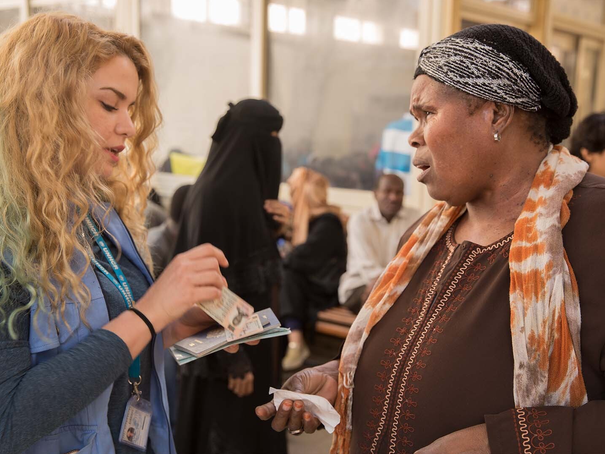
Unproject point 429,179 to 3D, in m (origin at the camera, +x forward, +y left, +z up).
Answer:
(1.48, -0.33, 0.13)

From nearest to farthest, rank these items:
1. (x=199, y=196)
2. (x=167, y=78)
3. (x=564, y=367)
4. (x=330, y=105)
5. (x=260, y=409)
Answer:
(x=564, y=367), (x=260, y=409), (x=199, y=196), (x=330, y=105), (x=167, y=78)

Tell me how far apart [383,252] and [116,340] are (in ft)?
11.6

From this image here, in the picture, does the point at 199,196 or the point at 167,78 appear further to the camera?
the point at 167,78

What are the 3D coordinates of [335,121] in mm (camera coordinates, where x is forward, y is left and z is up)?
(5880, -342, 1106)

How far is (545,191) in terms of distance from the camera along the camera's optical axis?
1.33 m

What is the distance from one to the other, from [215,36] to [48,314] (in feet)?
19.8

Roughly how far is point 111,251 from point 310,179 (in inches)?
155

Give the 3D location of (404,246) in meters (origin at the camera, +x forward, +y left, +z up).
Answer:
(1.66, -0.30, -0.06)

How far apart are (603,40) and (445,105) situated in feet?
22.8

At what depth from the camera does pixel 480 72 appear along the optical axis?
1.33 m

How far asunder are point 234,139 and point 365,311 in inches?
63.2

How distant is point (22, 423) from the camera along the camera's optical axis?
1215 mm

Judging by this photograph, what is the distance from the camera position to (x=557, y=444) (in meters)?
1.14

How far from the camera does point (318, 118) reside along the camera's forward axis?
6.04m

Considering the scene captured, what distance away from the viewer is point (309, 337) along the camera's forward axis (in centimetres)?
496

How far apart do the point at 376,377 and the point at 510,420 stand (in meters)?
0.37

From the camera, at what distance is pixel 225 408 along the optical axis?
9.15 feet

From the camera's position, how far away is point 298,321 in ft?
16.2

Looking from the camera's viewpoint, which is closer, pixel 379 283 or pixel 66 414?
pixel 66 414

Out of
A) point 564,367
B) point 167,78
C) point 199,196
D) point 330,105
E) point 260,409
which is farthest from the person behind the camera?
point 167,78

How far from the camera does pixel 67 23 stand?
4.98ft
